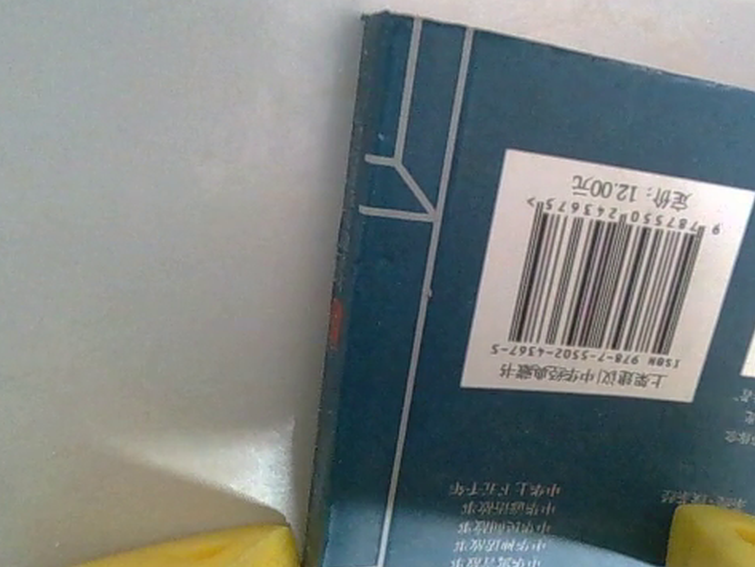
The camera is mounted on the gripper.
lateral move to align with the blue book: 1.9 centimeters right
